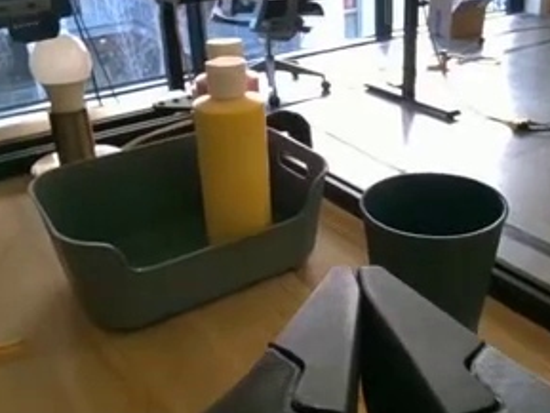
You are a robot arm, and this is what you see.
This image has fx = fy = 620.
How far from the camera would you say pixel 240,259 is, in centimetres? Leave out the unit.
44.4
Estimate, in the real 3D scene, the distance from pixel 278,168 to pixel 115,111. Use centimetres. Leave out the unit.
35.5
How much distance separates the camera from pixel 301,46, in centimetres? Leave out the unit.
402.2
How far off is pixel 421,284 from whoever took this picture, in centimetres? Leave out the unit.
32.8
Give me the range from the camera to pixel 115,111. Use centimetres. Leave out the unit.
80.8
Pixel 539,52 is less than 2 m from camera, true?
No
